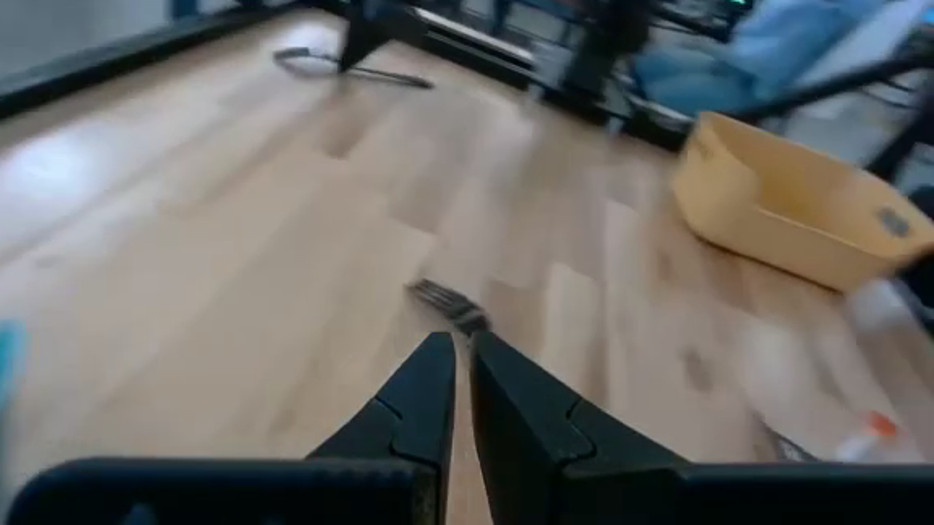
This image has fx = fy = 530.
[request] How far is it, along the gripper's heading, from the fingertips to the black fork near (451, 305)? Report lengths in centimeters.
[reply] 19.0 centimeters
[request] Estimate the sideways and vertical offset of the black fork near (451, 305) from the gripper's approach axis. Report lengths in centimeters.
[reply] 0.9 centimeters to the right; 7.4 centimeters down
